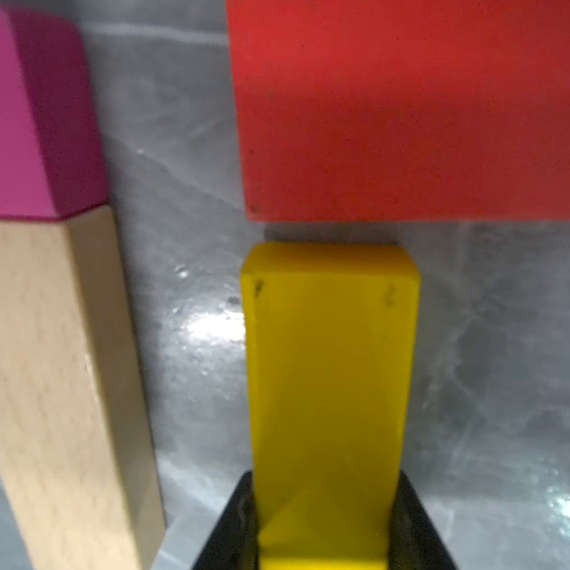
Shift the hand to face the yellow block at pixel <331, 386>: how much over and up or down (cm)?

right by 0.4 cm and up by 4.0 cm

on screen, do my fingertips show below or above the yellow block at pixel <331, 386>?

below

